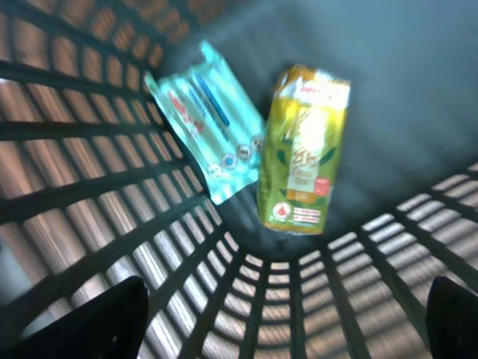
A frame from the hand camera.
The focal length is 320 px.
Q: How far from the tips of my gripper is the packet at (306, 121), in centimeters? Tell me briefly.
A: roughly 19.0 cm
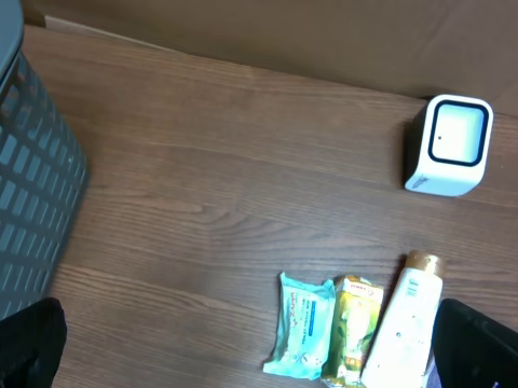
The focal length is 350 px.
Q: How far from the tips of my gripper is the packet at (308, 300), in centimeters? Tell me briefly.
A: roughly 38.0 cm
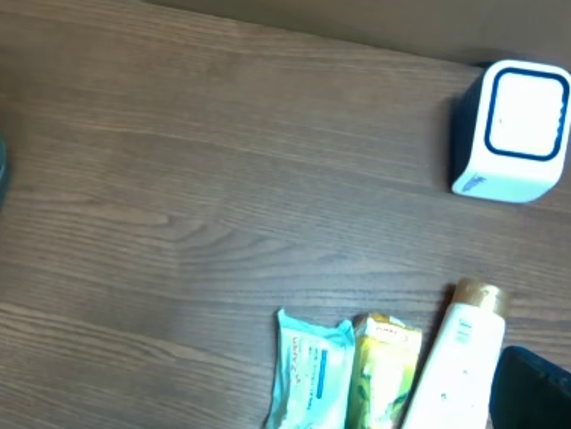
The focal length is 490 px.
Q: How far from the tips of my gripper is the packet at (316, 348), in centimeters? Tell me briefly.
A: roughly 37.5 cm
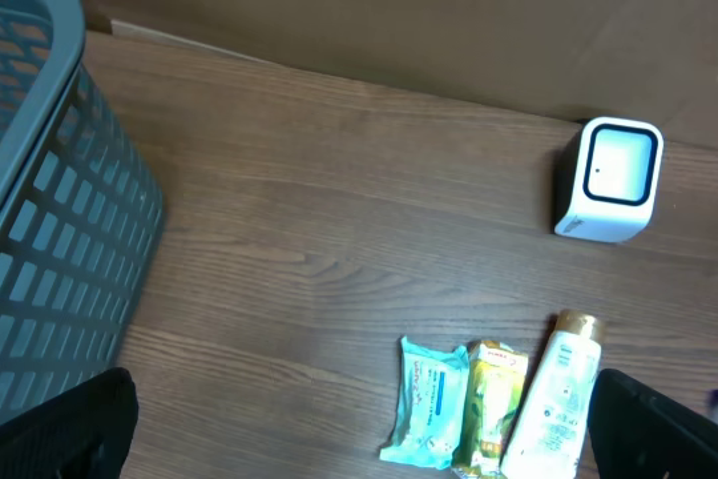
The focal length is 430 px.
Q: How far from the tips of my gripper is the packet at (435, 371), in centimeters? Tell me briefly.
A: roughly 37.4 cm
